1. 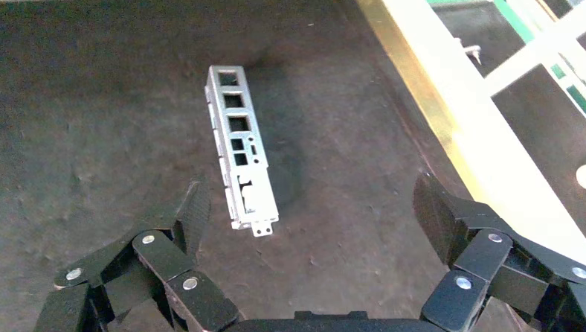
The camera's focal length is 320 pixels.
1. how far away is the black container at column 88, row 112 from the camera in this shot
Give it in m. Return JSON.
{"result_m": 0.225}
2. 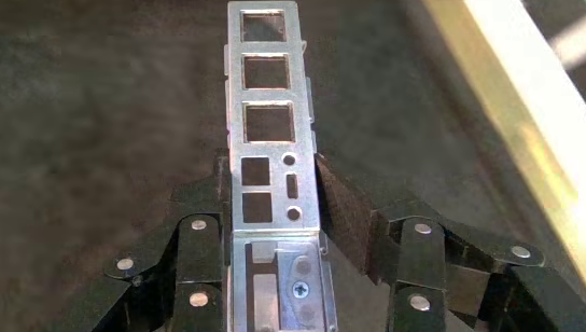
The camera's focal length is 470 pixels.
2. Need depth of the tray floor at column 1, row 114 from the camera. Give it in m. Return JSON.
{"result_m": 0.170}
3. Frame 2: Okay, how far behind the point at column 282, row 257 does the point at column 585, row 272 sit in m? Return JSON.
{"result_m": 0.155}
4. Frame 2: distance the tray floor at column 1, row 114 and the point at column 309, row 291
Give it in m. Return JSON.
{"result_m": 0.134}
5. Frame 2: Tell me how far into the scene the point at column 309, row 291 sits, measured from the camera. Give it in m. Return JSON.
{"result_m": 0.134}
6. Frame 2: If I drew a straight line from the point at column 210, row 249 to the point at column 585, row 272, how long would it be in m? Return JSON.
{"result_m": 0.268}
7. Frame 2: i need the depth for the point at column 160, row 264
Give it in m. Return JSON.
{"result_m": 0.106}
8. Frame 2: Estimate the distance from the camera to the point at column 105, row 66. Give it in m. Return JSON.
{"result_m": 0.199}
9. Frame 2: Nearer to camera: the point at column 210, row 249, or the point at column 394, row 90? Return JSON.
{"result": "point at column 210, row 249"}
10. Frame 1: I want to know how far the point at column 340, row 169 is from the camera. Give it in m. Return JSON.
{"result_m": 0.285}
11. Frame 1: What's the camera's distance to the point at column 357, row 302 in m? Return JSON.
{"result_m": 0.240}
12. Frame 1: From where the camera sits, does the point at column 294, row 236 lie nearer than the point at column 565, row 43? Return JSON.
{"result": true}
